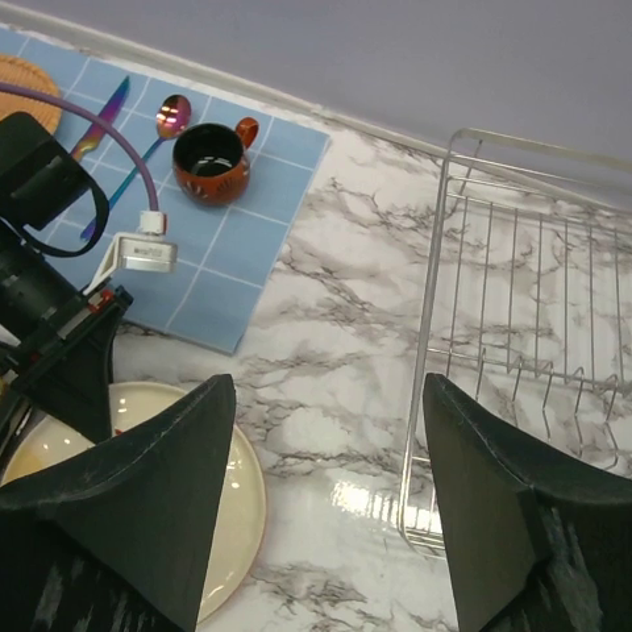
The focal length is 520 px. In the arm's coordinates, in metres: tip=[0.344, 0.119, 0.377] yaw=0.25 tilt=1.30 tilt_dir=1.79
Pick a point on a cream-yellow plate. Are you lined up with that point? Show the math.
Cream-yellow plate: pixel (50, 441)
Where the gripper would land if it went straight down: (304, 500)
Offset right in the image ~ -0.224 m
Offset up in the image ~ 0.047 m
Image right, in the arm's axes = (cos(yaw), sin(yaw)) = (cos(0.25), sin(0.25)) = (0.969, 0.247)
Image up, in the arm's axes = (-sin(yaw), cos(yaw)) = (-0.247, 0.969)
Move = offset right * image right + offset up * image up = -0.224 * (0.969, 0.247) + 0.047 * (-0.247, 0.969) = (-0.229, -0.010) m
Target = tip + move = (0.344, 0.119) + (-0.229, -0.010) = (0.115, 0.109) m
Distance to move = sqrt((-0.229)**2 + (-0.010)**2) = 0.229 m
Lined up (within 0.02 m)? 0.229 >= 0.02, so no
